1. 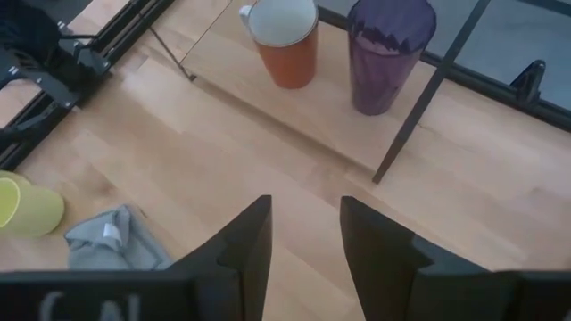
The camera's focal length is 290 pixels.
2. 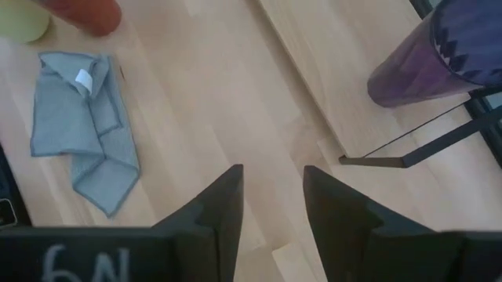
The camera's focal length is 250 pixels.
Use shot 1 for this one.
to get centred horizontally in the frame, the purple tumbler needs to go left.
